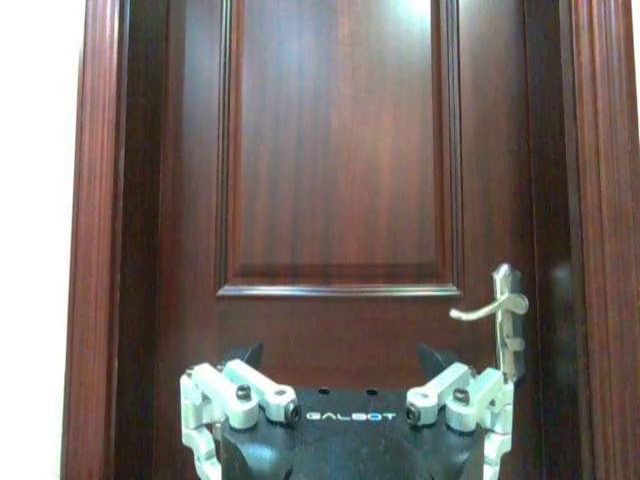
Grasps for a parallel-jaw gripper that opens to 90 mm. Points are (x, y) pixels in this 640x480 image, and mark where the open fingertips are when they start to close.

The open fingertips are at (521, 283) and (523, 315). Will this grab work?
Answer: No

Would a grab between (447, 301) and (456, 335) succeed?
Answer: No

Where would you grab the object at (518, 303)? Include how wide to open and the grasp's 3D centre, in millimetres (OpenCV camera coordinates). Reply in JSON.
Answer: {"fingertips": [[481, 293], [484, 321]], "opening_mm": 34, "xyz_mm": [252, 79, 521]}

